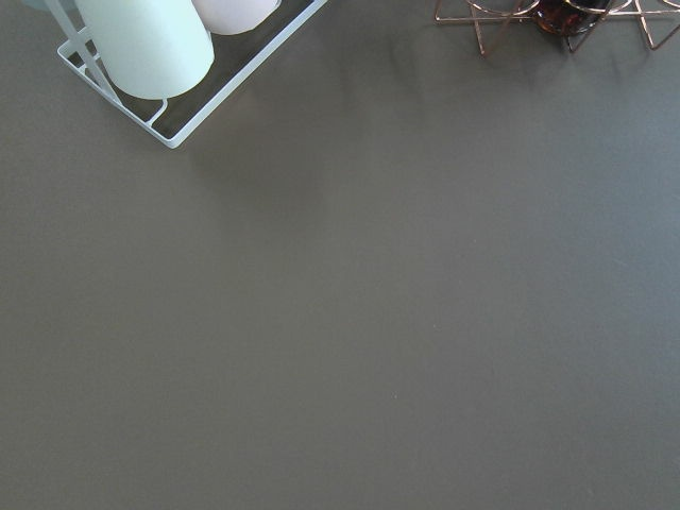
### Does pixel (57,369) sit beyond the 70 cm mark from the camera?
No.

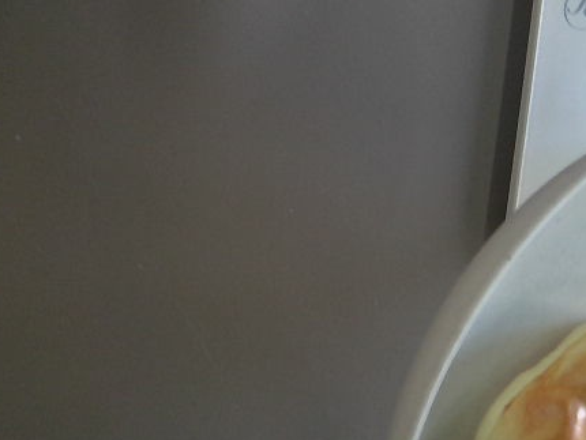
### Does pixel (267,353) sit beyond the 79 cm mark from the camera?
No.

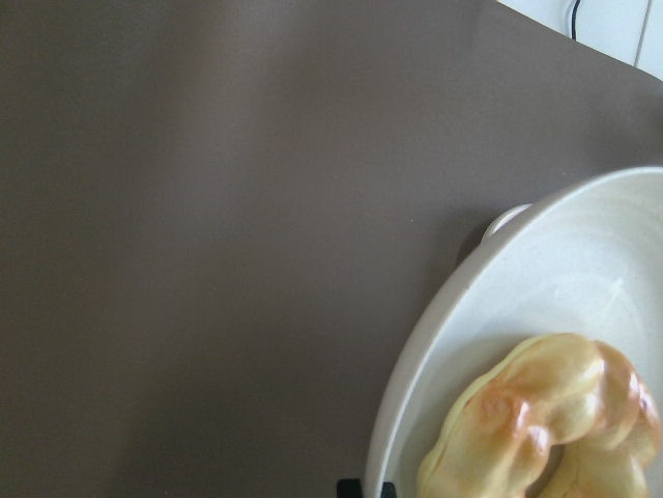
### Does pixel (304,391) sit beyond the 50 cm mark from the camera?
No.

